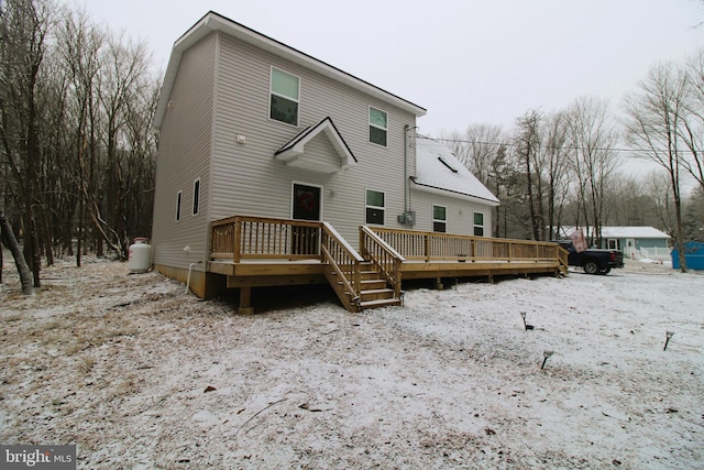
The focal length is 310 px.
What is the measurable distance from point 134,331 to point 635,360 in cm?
716

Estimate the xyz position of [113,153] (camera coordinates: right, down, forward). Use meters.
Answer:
(-14.61, -4.99, 19.06)

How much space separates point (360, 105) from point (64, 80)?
1604cm

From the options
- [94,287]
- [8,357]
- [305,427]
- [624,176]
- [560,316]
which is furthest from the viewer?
[624,176]

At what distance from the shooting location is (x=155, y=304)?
21.6 ft

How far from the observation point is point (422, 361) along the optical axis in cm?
383

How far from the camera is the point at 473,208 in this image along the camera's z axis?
1461cm

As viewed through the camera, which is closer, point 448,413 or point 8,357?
point 448,413

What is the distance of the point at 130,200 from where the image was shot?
22.7 meters

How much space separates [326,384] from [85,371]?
282 cm

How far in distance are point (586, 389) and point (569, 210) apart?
3916 cm

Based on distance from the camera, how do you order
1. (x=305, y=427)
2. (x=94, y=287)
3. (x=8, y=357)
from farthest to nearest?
1. (x=94, y=287)
2. (x=8, y=357)
3. (x=305, y=427)

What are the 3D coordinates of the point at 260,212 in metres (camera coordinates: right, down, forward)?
(-2.28, -0.55, 7.71)

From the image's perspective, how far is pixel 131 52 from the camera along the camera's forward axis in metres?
18.7

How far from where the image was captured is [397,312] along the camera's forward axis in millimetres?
5922

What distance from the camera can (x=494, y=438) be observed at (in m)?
2.42

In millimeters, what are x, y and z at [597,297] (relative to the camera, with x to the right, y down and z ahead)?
(6760, 1724, 8547)

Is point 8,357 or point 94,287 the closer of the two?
point 8,357

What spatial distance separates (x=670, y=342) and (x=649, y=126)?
22.0m

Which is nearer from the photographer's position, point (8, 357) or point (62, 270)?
point (8, 357)

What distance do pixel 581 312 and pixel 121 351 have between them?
8.56 meters

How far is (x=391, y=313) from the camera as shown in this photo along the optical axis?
19.1 ft

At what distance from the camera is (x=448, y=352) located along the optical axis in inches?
163
